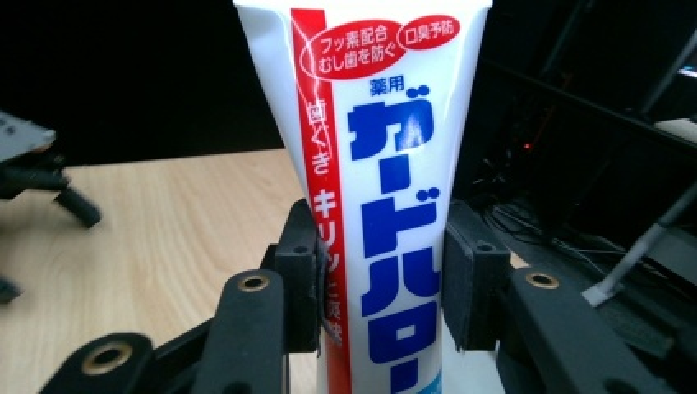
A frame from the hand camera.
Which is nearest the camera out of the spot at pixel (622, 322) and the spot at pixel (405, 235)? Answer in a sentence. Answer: In this photo, of the spot at pixel (622, 322) and the spot at pixel (405, 235), the one closer to the camera is the spot at pixel (405, 235).
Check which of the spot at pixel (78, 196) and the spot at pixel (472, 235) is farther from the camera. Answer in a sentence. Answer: Of the spot at pixel (78, 196) and the spot at pixel (472, 235), the more distant from the viewpoint is the spot at pixel (78, 196).
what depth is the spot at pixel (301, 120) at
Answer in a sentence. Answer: The camera sees the spot at pixel (301, 120) at a depth of 2.8 in.
